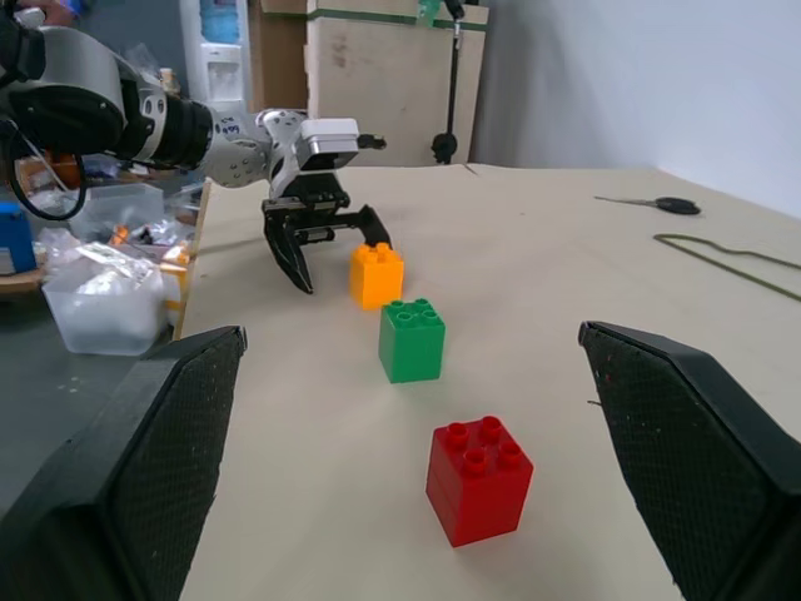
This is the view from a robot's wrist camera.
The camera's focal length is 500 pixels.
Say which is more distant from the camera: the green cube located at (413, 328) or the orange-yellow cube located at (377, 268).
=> The orange-yellow cube is farther.
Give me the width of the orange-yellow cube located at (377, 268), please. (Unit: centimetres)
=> I'd say 3.9 cm.
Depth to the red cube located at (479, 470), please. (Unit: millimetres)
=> Maybe 188 mm.
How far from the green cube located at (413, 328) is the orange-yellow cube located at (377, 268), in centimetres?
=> Looks like 9.1 cm.
